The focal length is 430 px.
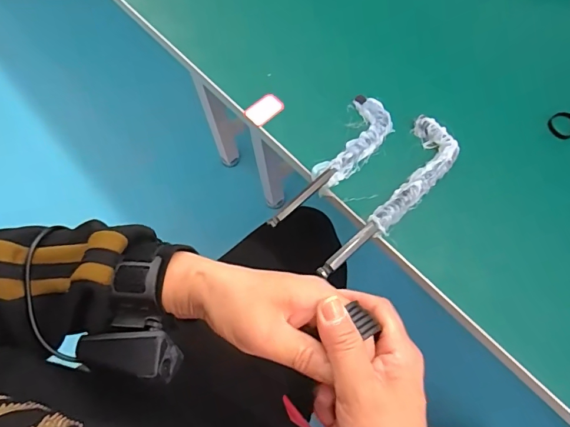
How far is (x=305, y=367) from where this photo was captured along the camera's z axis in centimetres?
26.5

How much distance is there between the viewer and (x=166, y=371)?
28.2 centimetres

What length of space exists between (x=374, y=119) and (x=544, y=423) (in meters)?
1.14

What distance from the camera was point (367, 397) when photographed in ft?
0.79

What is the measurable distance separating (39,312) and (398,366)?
0.808 feet

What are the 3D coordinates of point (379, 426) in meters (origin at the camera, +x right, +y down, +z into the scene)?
(0.052, 0.116, 0.235)

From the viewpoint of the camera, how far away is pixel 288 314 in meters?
0.28

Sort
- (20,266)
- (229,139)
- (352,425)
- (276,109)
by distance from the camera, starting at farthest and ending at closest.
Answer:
(229,139) > (276,109) > (20,266) > (352,425)

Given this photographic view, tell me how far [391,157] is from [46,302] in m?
0.30

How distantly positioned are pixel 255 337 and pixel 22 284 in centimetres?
17.0

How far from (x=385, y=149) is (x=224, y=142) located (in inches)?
33.23

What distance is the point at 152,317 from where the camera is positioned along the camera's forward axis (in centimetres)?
30.1

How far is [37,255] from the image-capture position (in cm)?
30.6

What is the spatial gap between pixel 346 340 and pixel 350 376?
0.02 metres

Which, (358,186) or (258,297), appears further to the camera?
(358,186)

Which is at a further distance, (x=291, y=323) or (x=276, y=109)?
(x=276, y=109)

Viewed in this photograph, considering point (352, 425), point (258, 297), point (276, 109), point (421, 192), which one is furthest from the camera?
point (276, 109)

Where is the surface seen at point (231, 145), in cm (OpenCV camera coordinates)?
(-14.9, -19.0, 120.7)

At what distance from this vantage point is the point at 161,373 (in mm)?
277

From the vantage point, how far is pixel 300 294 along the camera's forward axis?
0.900 ft

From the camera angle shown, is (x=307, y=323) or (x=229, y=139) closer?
(x=307, y=323)

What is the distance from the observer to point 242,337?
0.27 m

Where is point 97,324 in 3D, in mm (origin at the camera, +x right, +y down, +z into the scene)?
(-131, 78, 302)
